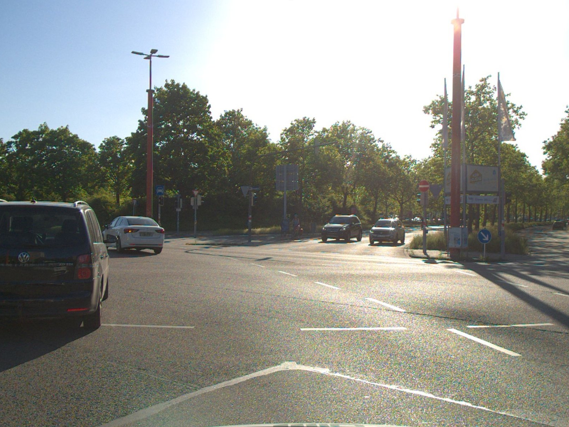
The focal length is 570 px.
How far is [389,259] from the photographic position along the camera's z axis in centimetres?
2130

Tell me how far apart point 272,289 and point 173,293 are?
6.39 ft

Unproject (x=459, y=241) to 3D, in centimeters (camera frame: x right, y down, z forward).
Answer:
(777, 118, 2541)

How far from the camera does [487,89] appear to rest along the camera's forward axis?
3993cm

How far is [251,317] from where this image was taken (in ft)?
26.8

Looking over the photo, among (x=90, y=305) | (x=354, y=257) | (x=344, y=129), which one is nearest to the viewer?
(x=90, y=305)

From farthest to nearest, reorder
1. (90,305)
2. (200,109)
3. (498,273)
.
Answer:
(200,109) → (498,273) → (90,305)

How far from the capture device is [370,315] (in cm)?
828

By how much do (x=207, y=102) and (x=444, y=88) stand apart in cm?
2786

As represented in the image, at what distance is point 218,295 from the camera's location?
33.4 ft

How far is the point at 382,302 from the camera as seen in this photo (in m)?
9.72

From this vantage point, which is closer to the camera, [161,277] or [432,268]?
[161,277]

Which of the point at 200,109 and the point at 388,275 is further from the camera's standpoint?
the point at 200,109

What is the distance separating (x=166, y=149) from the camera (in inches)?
2129

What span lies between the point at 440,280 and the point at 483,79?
28679 mm

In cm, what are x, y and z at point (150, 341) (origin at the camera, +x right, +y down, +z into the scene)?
(-155, 141, 666)

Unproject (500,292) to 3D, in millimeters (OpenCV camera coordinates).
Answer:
(4270, 1490, 11318)

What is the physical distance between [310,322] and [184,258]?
477 inches

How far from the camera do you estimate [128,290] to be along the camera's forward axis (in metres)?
11.0

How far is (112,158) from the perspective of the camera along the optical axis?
5784cm

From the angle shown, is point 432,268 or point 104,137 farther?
point 104,137

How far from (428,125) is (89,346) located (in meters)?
35.9

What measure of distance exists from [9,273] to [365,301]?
5.66 metres
